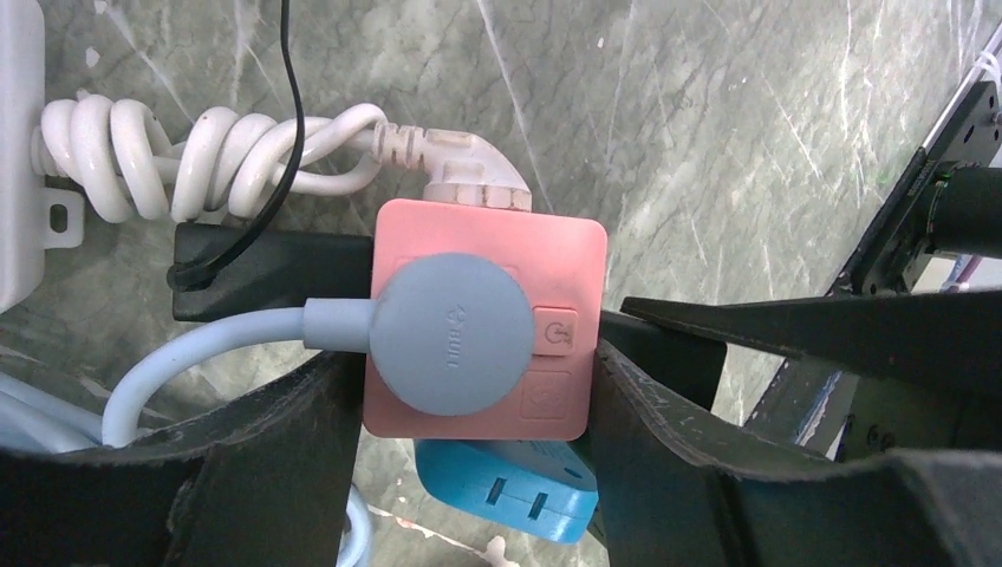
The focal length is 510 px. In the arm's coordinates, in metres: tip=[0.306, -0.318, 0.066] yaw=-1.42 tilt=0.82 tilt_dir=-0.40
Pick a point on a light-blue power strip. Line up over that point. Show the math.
Light-blue power strip: at (520, 483)
Spot straight below the gripper: (478, 346)
Error right in the picture ~ 0.002 m
Error up in the picture ~ -0.033 m
Picture right, in the arm's axes = (cos(yaw), sin(yaw)) = (cos(-1.42), sin(-1.42)) = (0.150, -0.989)
Picture up, in the arm's axes = (-sin(yaw), cos(yaw)) = (0.989, 0.150)
Move = error right * picture right + error up * picture up = 0.002 * (0.150, -0.989) + (-0.033) * (0.989, 0.150) = (-0.032, -0.007) m
Target = tip + move = (0.306, -0.318) + (-0.032, -0.007) = (0.274, -0.325) m
Distance to move = sqrt((-0.032)**2 + (-0.007)**2) = 0.033 m
Lined up to begin with (within 0.02 m)? 0.033 >= 0.02, so no
